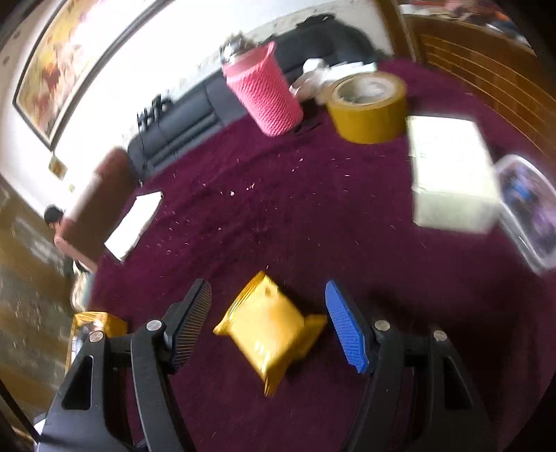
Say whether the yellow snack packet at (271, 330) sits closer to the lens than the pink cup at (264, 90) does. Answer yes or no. yes
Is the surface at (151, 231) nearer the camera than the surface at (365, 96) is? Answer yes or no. no
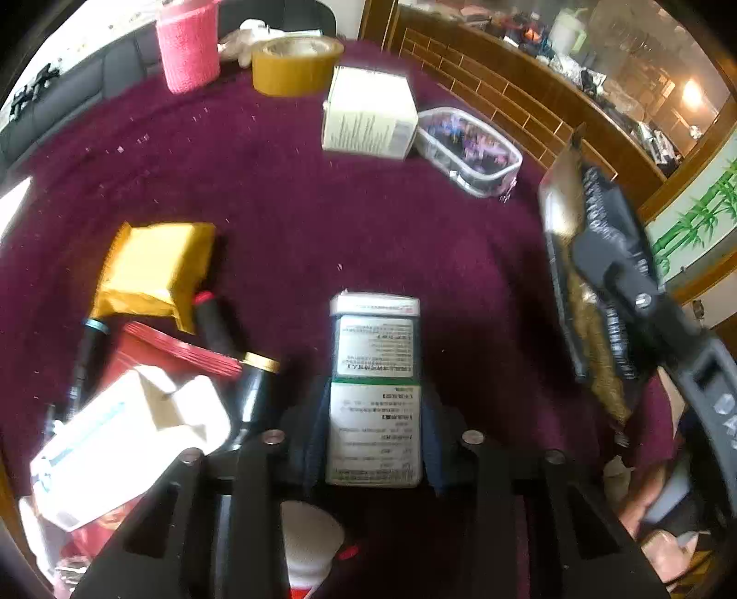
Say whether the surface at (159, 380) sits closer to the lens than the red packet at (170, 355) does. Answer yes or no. yes
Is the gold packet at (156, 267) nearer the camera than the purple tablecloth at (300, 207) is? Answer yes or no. yes
